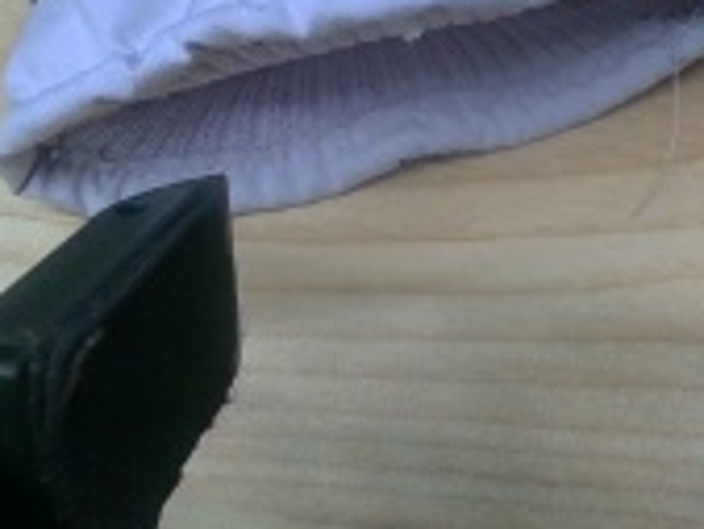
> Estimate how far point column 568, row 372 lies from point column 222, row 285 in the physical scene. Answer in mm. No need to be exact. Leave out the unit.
51
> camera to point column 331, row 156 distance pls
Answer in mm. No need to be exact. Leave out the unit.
144
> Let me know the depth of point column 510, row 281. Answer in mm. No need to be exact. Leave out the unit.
131
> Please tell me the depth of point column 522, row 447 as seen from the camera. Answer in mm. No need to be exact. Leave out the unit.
117
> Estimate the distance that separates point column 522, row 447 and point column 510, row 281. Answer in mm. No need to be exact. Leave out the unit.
25
